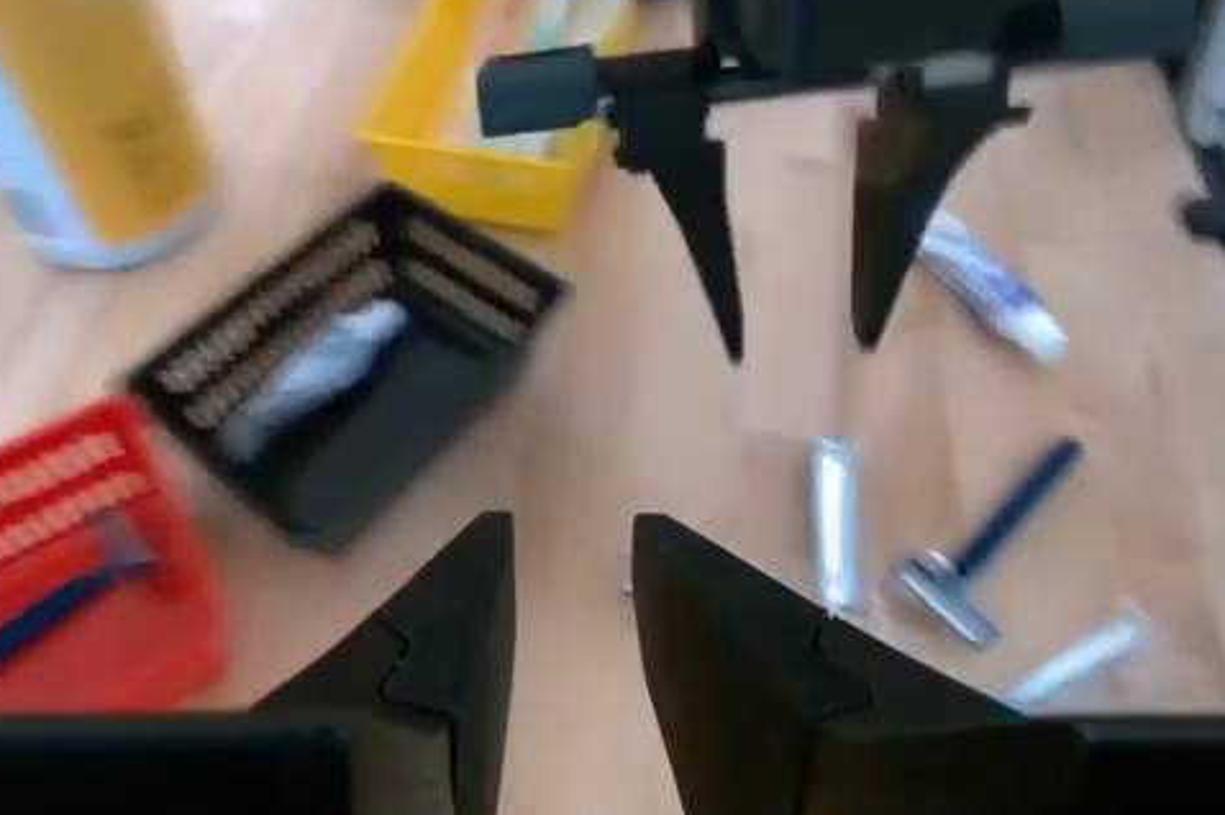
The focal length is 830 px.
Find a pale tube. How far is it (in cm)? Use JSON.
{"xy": [316, 372], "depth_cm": 35.8}
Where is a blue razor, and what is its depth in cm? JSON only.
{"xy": [24, 624], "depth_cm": 31.7}
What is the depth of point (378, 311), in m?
0.386
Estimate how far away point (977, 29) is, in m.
0.199
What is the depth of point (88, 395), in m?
0.387
